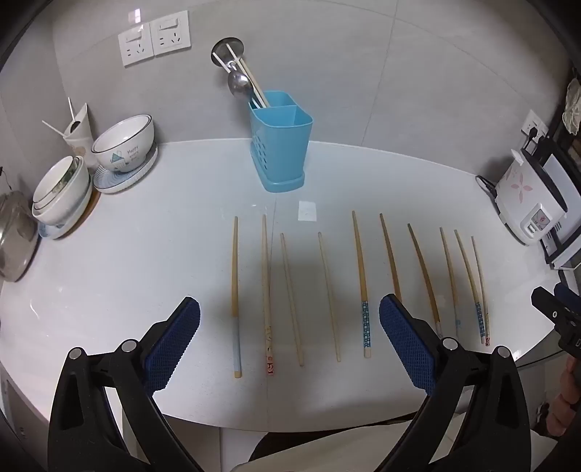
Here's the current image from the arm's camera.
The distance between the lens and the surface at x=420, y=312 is 28.3 cm.
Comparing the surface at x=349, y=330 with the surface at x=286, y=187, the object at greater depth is the surface at x=286, y=187.
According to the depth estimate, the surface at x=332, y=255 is 33.0 cm from the camera.
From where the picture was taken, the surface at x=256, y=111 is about 33.2 cm away.
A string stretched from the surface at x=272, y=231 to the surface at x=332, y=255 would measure 9.8 cm.
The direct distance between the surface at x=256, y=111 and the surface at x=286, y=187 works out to 14.7 cm.
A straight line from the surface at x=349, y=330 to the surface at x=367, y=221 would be 18.9 cm long.
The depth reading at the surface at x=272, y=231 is 34.7 cm.
